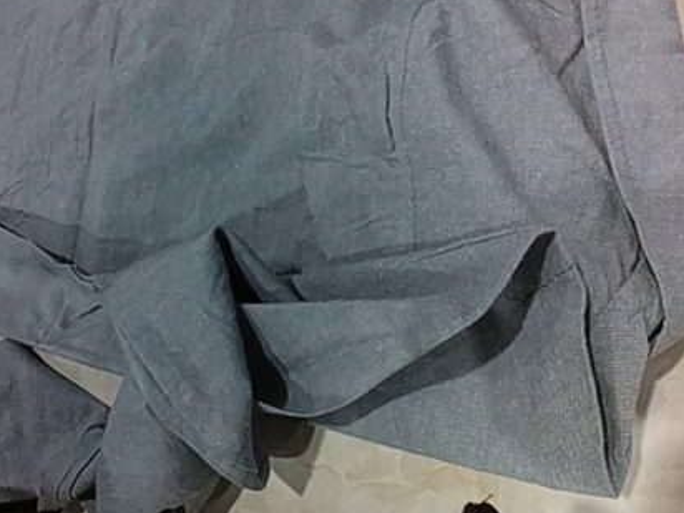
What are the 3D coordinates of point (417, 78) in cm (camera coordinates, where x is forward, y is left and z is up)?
(19.8, -2.8, 6.4)

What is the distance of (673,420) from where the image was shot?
17.0cm

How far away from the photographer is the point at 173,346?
0.19 m

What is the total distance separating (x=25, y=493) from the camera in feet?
0.94

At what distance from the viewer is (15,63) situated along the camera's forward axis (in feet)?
1.24

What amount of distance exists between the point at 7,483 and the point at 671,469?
0.37 m

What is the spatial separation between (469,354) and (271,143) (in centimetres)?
13.3

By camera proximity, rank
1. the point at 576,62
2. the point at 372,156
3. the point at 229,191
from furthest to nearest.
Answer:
the point at 229,191
the point at 372,156
the point at 576,62

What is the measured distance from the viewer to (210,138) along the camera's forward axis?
0.27m

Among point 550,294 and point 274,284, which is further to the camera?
point 274,284

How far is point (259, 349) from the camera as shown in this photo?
7.34 inches

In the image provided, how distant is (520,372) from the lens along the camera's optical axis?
0.16 m

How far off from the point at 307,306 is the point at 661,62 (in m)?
0.15

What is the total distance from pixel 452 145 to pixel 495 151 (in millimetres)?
15

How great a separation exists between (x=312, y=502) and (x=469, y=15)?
20.1 cm

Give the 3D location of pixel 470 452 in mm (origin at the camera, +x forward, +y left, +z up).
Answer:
(176, -43, -64)

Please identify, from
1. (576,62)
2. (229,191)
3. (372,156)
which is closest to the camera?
(576,62)

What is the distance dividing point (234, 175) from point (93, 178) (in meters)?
0.10

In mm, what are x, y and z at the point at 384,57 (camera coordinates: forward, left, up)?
(210, -17, 77)

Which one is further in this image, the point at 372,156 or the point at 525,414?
the point at 372,156

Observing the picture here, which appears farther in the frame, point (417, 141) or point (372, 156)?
point (372, 156)

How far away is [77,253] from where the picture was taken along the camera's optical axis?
30.1 cm

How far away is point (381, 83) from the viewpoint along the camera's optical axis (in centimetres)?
20.9
